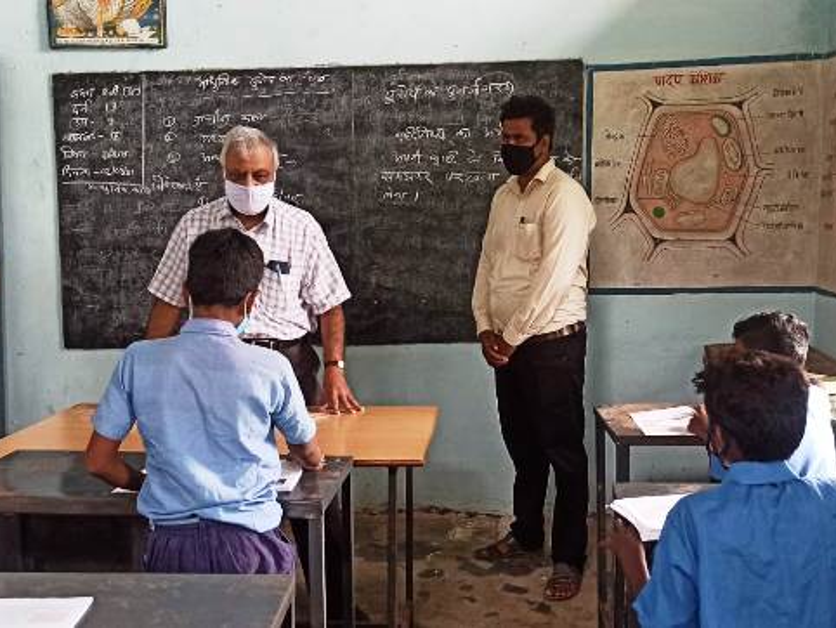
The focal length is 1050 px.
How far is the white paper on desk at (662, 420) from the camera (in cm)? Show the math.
Edge pixels: (629, 416), (694, 413)
Actual size ≈ 19.0 cm
Apparent size = √((694 - 629)² + (416 - 413)²) = 65 px
Distance from the camera = focal length × actual size / apparent size = 1050 × 19.0 / 65 = 306.9 cm
